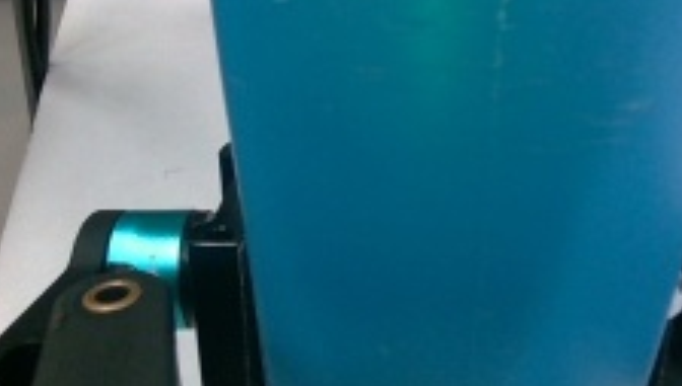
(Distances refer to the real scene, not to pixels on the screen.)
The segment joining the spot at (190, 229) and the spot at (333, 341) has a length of 0.026 meters.
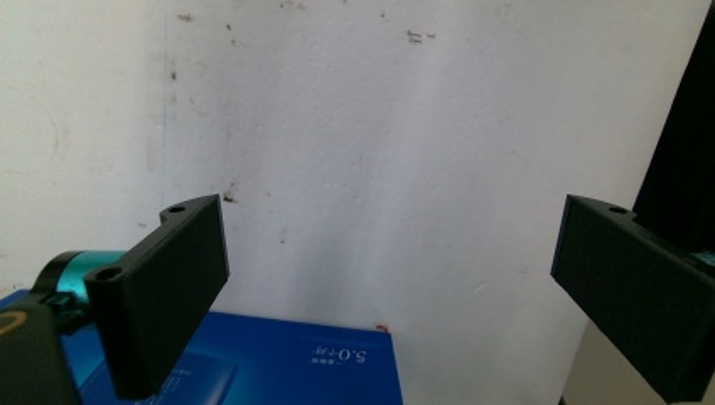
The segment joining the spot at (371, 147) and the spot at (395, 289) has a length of 0.098 meters.
